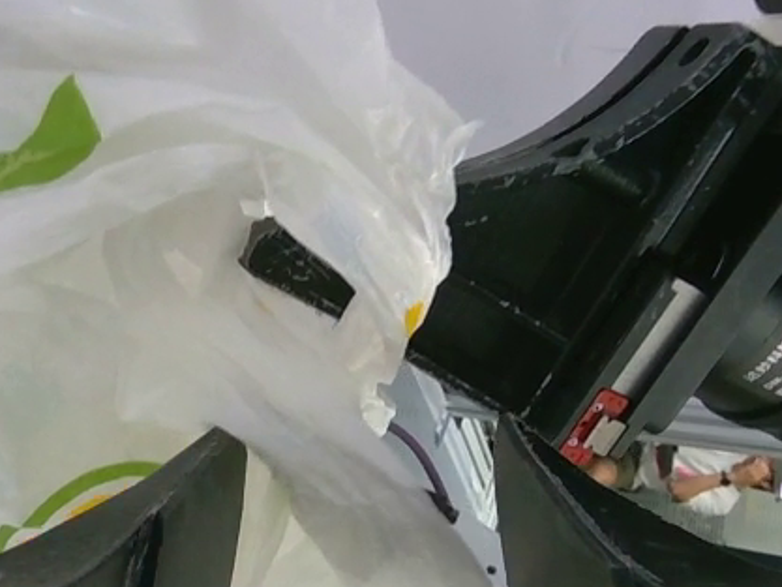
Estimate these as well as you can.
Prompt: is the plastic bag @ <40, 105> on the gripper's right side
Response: No.

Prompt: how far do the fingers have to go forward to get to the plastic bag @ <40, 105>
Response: Roughly 42 millimetres.

